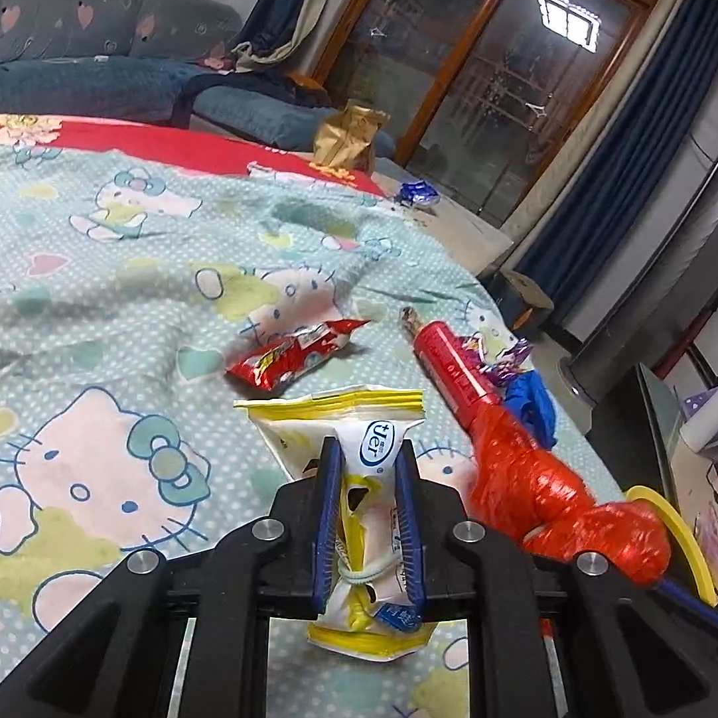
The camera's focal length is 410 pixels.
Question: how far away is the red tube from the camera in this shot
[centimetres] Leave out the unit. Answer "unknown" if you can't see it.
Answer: 29.0

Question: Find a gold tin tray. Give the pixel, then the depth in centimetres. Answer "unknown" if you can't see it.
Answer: unknown

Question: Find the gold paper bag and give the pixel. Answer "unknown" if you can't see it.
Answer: (347,135)

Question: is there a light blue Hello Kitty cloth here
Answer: yep

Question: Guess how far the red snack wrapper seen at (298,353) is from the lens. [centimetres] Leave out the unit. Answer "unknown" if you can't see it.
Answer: 24.7

